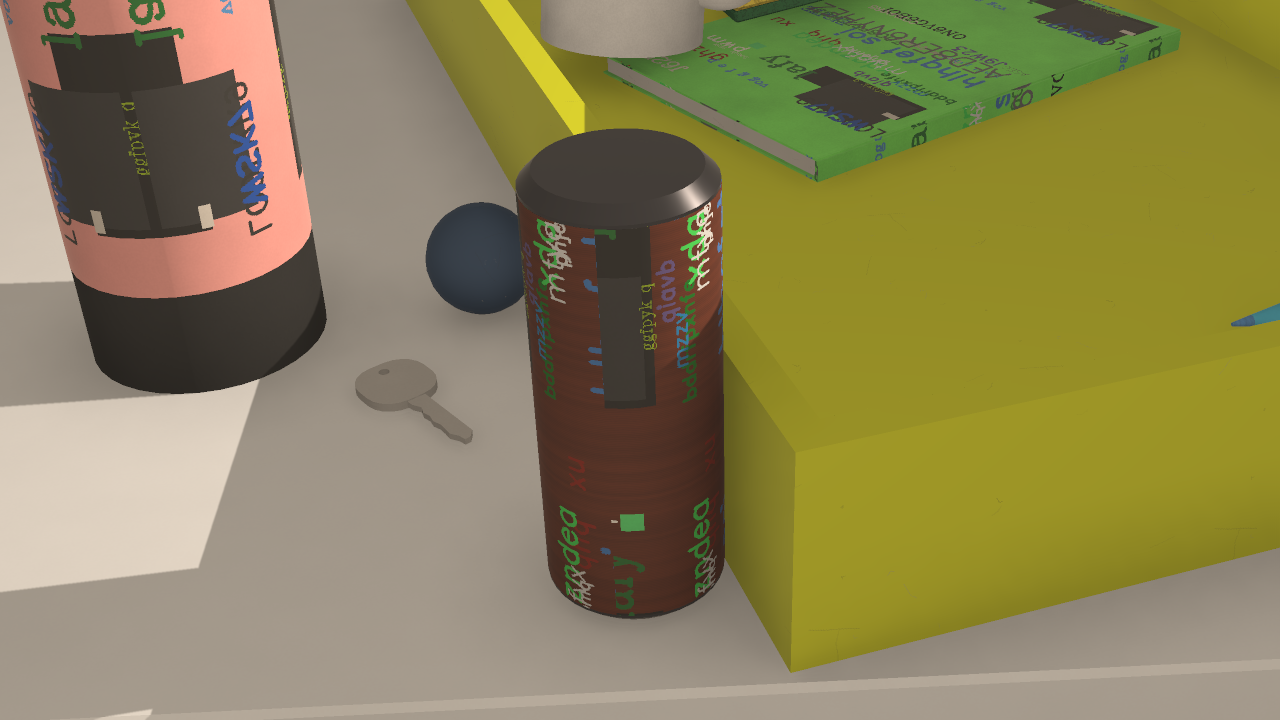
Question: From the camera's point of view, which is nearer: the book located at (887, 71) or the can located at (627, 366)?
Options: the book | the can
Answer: the can

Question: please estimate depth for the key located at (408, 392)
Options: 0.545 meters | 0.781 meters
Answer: 0.545 meters

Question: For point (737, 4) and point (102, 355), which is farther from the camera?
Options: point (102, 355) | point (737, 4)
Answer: point (737, 4)

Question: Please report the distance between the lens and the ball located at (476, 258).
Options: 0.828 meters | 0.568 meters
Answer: 0.568 meters

